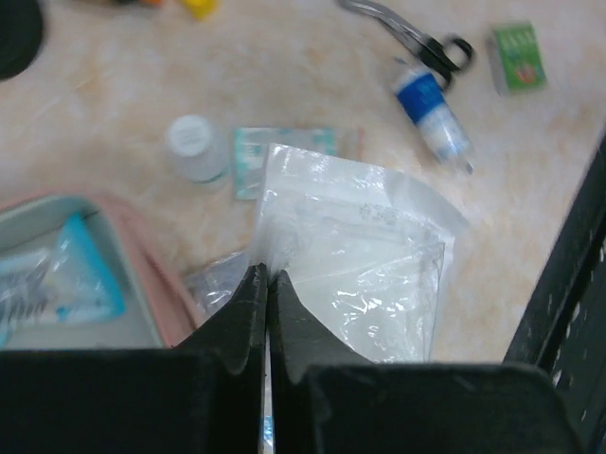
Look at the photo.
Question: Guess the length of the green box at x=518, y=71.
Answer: 2.5 inches

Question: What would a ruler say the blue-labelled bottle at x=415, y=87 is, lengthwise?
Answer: 4.9 inches

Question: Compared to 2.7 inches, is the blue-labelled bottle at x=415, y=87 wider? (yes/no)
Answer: no

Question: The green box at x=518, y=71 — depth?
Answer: 14.5 inches

